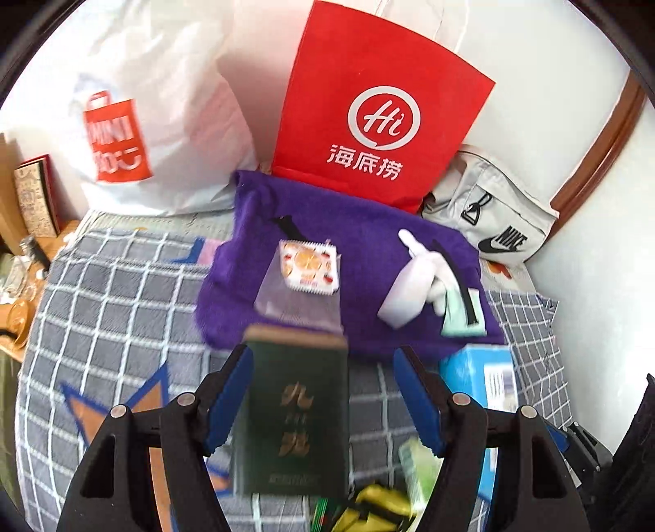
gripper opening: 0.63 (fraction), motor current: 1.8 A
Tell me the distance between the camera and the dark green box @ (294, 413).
Roughly 146 millimetres.

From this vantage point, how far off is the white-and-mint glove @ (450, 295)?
Close to 286 millimetres.

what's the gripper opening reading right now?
0.63, as a fraction

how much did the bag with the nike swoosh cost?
can't tell from the photo

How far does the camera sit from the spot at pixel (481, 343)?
Estimated at 268 millimetres.

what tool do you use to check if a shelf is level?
a spirit level

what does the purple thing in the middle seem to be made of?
soft fabric

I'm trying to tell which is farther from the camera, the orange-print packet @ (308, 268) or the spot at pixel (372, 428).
The orange-print packet @ (308, 268) is farther.

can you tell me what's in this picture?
a two-fingered gripper reaches over a checked cloth holding a purple cloth, a glove, a dark green box and several bags.

